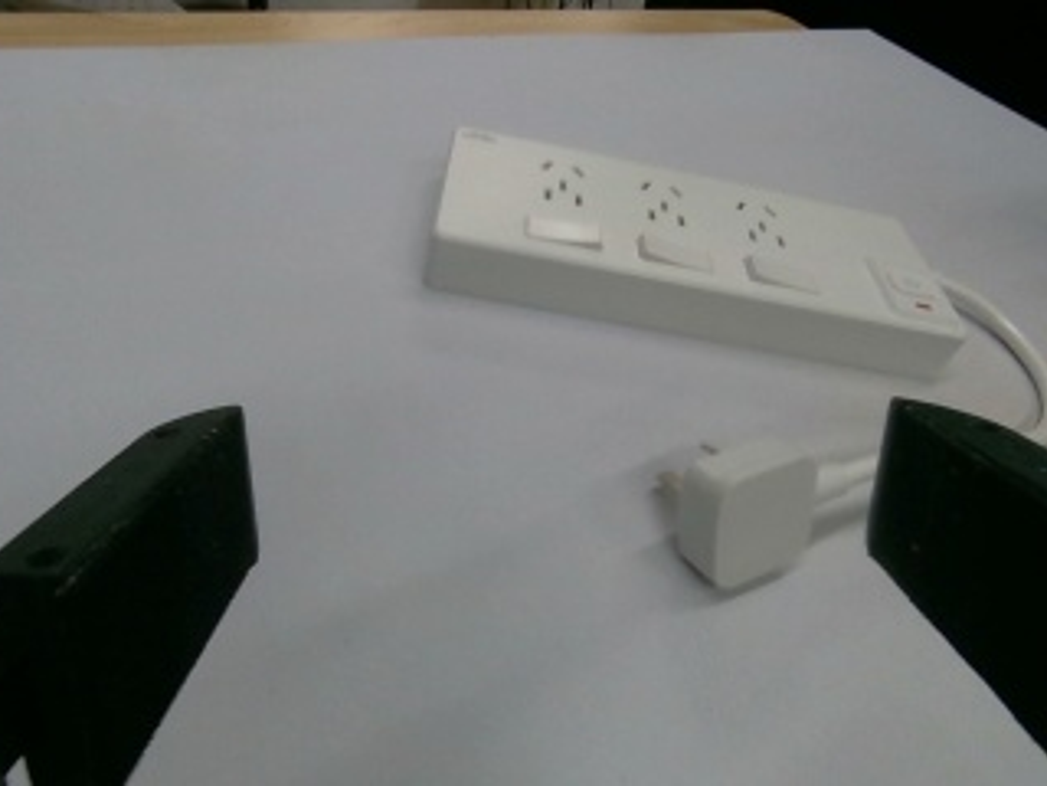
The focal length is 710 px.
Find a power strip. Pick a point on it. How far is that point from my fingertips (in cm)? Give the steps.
Where the fingertips would meet: pixel (548, 440), depth ≈ 11.4 cm
Power strip: pixel (577, 234), depth ≈ 26.8 cm
Forward = object depth − fingertip depth = 26.8 − 11.4 = 15.4 cm
Right of the fingertips ≈ 2.4 cm
Down from the fingertips ≈ -6.8 cm
Straight-line distance = √(forward² + right² + down²) = √(15.4² + 2.4² + (-6.8)²) = 17.0 cm
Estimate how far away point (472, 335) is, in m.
0.258
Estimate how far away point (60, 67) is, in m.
0.335
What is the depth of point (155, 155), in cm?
30.0
